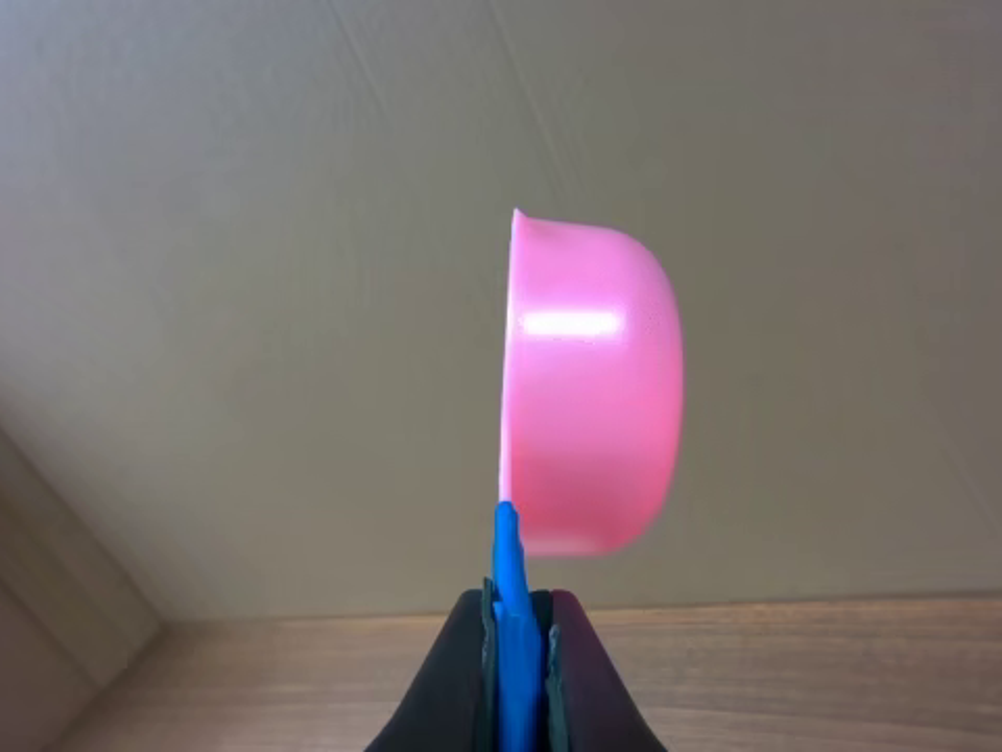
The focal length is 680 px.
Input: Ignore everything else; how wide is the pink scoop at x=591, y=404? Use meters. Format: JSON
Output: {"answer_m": 0.031}
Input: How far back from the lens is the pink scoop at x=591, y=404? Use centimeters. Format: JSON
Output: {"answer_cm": 11.6}
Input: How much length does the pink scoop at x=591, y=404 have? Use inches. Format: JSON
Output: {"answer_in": 2.4}
